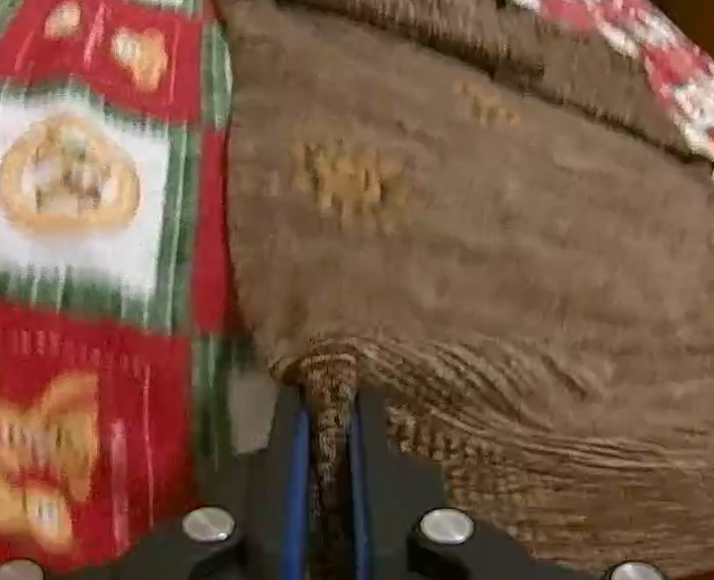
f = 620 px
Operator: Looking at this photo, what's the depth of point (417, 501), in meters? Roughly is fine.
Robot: around 0.09 meters
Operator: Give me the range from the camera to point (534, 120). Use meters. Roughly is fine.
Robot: around 0.38 meters
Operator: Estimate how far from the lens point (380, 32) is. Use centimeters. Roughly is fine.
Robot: around 36 centimeters
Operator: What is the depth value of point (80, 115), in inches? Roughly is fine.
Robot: around 8 inches
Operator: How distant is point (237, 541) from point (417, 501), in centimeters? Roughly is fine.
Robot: around 3 centimeters
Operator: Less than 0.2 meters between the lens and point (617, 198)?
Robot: no
